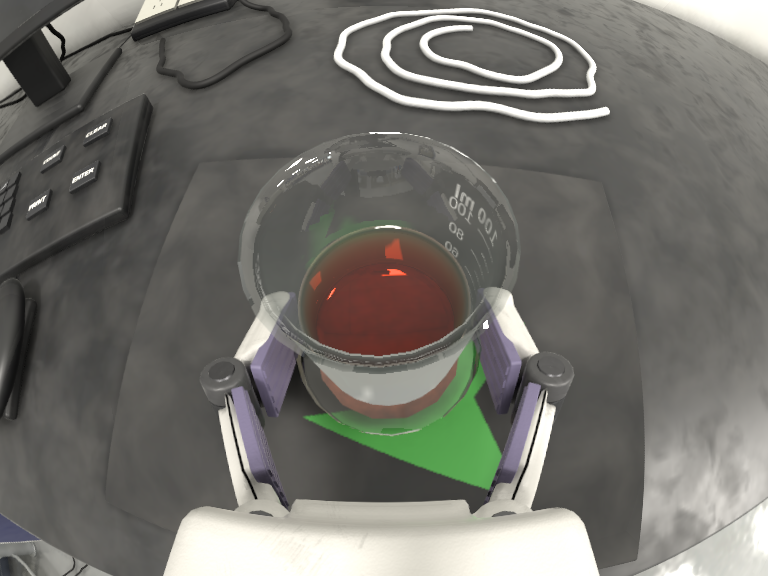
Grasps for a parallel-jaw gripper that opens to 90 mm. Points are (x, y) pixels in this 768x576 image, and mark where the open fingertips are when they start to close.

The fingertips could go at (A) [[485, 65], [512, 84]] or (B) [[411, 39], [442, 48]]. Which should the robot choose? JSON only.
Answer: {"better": "B", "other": "slips"}

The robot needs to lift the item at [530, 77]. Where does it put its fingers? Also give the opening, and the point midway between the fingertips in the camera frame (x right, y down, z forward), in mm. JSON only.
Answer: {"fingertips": [[409, 41], [440, 45]], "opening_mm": 29, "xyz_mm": [37, -222, 272]}

